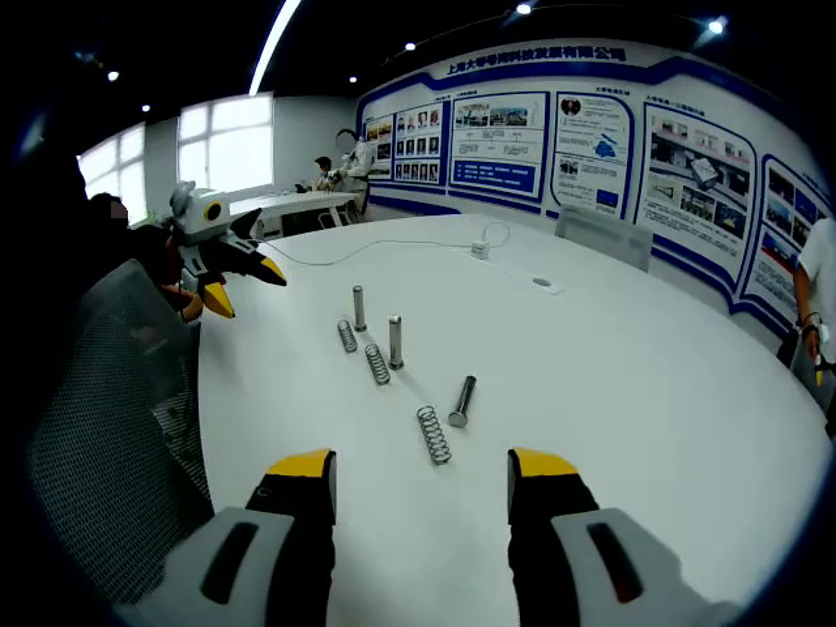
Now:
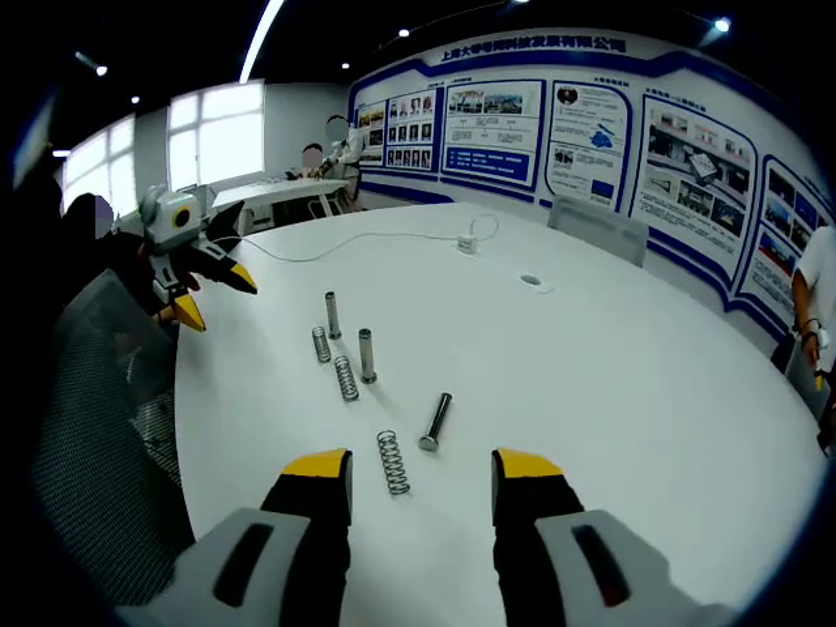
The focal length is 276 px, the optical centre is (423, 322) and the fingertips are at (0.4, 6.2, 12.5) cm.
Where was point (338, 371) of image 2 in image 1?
[369, 358]
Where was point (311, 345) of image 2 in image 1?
[337, 337]
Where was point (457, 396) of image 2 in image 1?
[481, 380]
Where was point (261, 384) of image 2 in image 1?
[289, 372]
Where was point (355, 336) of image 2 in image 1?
[386, 324]
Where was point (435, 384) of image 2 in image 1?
[459, 370]
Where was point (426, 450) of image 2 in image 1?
[454, 426]
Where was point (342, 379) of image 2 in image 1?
[373, 365]
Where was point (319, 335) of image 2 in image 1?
[344, 327]
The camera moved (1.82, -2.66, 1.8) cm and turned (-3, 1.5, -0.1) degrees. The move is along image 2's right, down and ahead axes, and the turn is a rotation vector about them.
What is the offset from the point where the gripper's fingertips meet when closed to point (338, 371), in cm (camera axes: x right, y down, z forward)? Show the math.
Match in image 1: (369, 358)
Lens distortion: small
Without the rotation = (369, 358) rotated by (3, -1.5, 0.1) degrees = (362, 343)
Parallax in y = 343 - 371 = -28 px
Pixels from centre = 343 - 322 = 21 px
Depth = (focal length × move down - pixels from centre × move ahead) / parallax = (276 × (-2.66) - 21 × 1.8) / (-28) = (-734.16 - 37.8) / (-28) = -771.96 / (-28) = 27.6 cm
Right of the camera ≈ -8.8 cm
Down from the camera ≈ 5.2 cm
Offset = (right, down, depth) - fingertips = (-8.8, 5.2, 27.6) - (0.4, 6.2, 12.5) = (-9.2, -1.0, 15.1) cm
Between the fingers? no
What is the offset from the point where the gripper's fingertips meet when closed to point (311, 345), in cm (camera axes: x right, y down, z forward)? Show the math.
Match in image 1: (337, 337)
Lens distortion: small
Without the rotation = (337, 337) rotated by (3, -1.5, 0.1) degrees = (329, 322)
Parallax in y = 322 - 345 = -23 px
Pixels from centre = 322 - 322 = 0 px
Depth = (focal length × move down - pixels from centre × move ahead) / parallax = (276 × (-2.66) - 0 × 1.8) / (-23) = (-734.16 - 0) / (-23) = -734.16 / (-23) = 31.9 cm
Right of the camera ≈ -13.7 cm
Down from the camera ≈ 2.9 cm
Offset = (right, down, depth) - fingertips = (-13.7, 2.9, 31.9) - (0.4, 6.2, 12.5) = (-14.1, -3.3, 19.4) cm
Between the fingers? no
